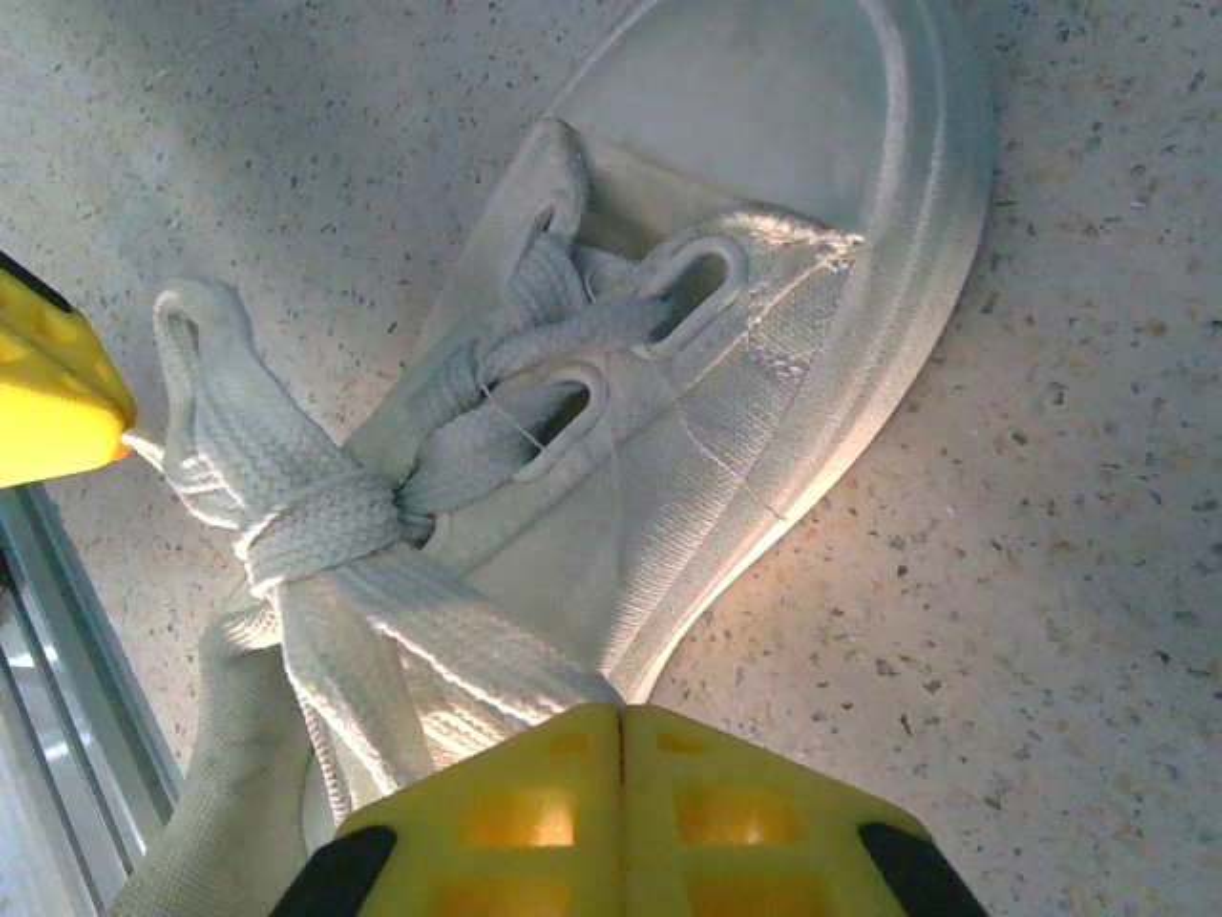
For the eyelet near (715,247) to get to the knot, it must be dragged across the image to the left.
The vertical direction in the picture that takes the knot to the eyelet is up.
